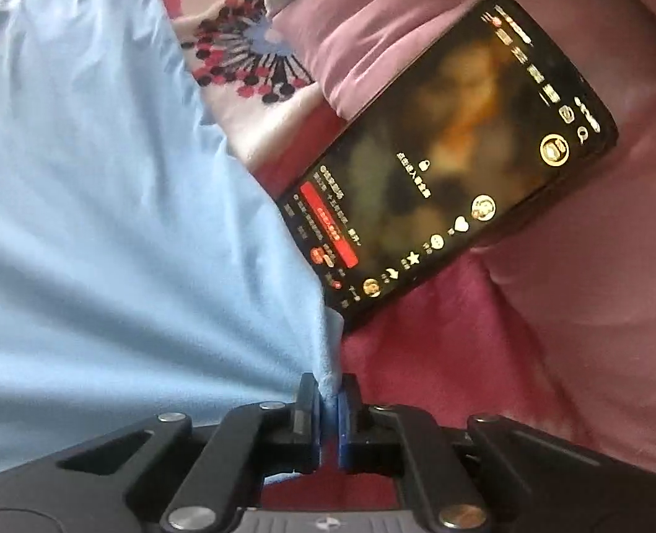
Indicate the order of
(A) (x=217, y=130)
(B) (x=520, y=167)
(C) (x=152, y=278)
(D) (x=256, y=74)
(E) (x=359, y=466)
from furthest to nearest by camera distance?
(D) (x=256, y=74)
(A) (x=217, y=130)
(C) (x=152, y=278)
(B) (x=520, y=167)
(E) (x=359, y=466)

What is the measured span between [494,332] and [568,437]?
75 millimetres

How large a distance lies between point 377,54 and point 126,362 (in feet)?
0.576

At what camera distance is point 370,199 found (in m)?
0.209

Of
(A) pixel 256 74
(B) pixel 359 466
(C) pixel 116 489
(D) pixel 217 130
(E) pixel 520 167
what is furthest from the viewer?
(A) pixel 256 74

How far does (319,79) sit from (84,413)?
204 millimetres

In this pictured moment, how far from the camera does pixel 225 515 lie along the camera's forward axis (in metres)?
0.057

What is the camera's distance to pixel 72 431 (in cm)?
14.8

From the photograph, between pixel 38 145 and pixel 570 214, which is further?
pixel 38 145

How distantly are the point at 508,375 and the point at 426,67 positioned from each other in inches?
6.23

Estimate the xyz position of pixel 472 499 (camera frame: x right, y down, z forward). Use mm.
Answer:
(21, 34, 60)

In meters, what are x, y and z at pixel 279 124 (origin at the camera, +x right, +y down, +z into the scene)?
(-0.029, -0.083, 0.263)

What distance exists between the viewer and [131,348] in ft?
0.561

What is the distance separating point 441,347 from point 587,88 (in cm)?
14.4

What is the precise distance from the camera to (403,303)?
23.6 centimetres

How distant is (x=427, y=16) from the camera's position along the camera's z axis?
7.33 inches

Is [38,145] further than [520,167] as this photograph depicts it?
Yes

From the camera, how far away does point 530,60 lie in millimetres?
152

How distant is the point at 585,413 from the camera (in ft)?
0.685

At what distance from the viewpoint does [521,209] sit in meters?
0.172

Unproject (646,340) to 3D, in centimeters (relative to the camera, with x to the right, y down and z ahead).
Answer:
(13.7, 3.1, 16.4)

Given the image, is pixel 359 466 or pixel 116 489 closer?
pixel 116 489

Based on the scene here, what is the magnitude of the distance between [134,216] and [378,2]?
6.24 inches
